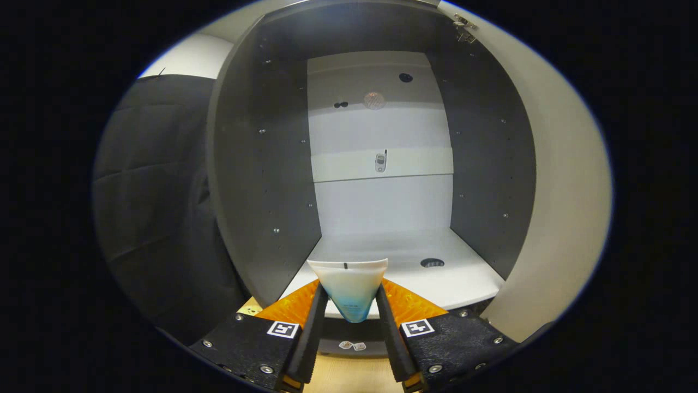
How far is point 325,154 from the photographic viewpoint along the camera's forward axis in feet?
1.355

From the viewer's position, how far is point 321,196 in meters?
0.443

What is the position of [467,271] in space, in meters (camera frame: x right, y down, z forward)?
(0.204, 0.138, 0.250)

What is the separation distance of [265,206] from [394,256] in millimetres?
264

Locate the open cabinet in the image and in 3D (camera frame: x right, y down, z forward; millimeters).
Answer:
[261, 164], at (-127, -63, 221)

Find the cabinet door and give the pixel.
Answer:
(562,180)

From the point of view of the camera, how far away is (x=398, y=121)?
37.2 centimetres

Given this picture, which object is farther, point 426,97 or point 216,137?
point 426,97

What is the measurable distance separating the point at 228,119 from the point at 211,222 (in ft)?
2.576

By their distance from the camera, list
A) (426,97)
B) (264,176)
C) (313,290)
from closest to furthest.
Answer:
(313,290), (264,176), (426,97)

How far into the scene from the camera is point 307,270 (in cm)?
31.1

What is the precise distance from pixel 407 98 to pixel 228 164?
0.412 m

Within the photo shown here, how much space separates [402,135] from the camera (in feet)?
1.249

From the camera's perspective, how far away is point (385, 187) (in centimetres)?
42.2

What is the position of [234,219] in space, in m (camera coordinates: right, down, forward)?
(-0.131, 0.020, 0.166)

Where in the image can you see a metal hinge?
(464, 27)

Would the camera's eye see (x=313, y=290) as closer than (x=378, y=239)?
Yes

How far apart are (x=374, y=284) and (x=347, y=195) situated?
329 mm

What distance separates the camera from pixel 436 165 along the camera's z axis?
0.390m

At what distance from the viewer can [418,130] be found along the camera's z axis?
372 mm
